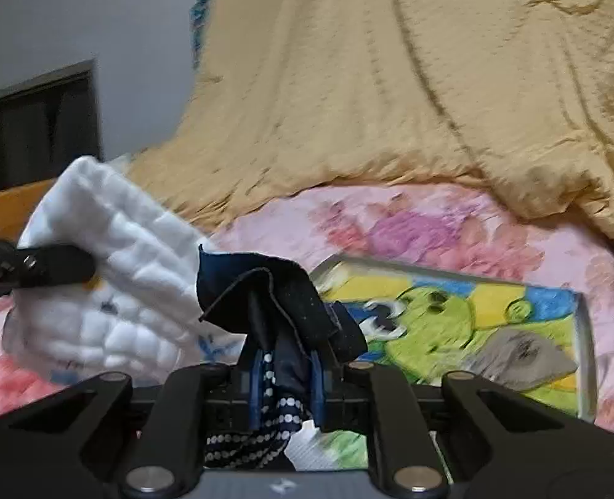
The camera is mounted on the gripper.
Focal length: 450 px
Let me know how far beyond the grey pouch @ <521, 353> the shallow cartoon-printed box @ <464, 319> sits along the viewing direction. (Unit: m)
Approximately 0.132 m.
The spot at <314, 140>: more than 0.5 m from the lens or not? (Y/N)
Y
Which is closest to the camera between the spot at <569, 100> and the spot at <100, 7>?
the spot at <569, 100>
